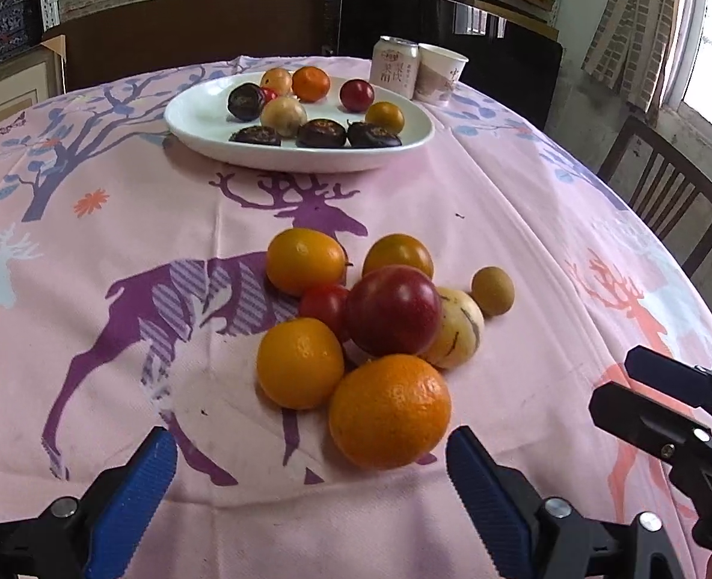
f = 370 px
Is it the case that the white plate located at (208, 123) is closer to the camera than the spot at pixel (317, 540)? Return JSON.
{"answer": false}
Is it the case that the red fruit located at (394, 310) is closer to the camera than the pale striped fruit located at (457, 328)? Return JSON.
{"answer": true}
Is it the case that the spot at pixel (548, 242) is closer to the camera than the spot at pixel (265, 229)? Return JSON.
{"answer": false}
